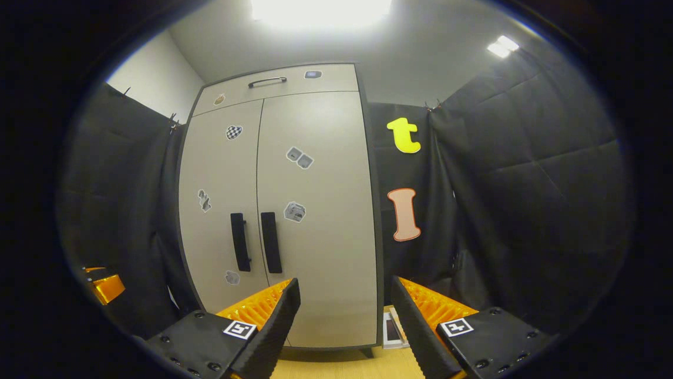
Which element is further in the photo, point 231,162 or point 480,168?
point 480,168

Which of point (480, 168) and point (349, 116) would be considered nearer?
point (349, 116)

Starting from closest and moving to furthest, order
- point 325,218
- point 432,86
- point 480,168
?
point 325,218
point 480,168
point 432,86

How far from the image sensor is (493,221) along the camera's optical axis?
1.765ft

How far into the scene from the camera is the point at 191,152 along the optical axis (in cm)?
40.9

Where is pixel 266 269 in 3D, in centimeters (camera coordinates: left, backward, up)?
(16.2, -37.5, -20.4)

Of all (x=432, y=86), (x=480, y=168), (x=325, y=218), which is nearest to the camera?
(x=325, y=218)

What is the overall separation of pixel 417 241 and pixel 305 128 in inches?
38.92

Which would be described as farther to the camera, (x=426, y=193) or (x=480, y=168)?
(x=426, y=193)

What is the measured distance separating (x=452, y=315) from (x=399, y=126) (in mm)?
1278

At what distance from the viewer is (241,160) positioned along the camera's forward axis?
1.332ft

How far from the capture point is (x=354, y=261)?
378mm

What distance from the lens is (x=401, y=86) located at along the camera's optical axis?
106.7 centimetres

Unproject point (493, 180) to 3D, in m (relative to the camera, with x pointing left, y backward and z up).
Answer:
(-0.584, -0.524, 0.051)

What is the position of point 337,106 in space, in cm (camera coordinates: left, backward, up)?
(-0.2, -42.9, 23.6)

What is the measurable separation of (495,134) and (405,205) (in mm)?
720

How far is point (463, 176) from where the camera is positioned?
2.356 ft

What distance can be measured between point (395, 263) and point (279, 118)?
106.6cm

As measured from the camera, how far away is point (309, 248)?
1.253 ft

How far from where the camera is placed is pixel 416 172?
1118 millimetres

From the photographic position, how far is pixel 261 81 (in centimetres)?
43.6

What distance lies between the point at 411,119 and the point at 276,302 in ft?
4.385

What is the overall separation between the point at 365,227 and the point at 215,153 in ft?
1.402
